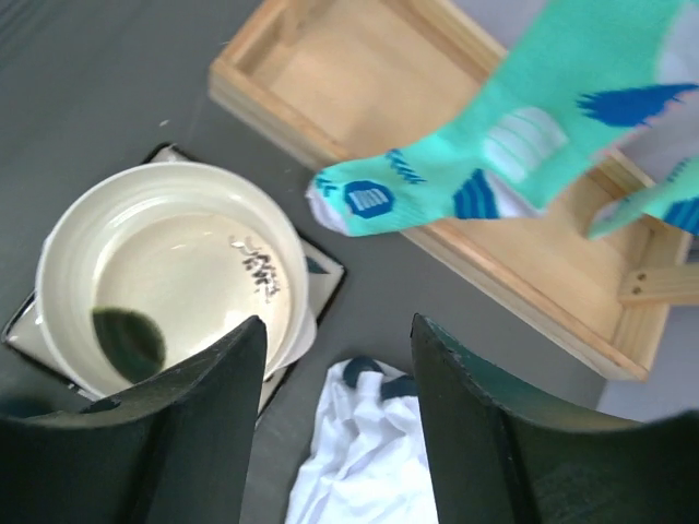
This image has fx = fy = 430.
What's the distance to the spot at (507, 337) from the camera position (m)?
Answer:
0.494 metres or so.
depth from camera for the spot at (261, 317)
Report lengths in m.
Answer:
Maybe 0.371 metres.
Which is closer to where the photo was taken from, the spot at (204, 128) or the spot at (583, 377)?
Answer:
The spot at (204, 128) is closer to the camera.
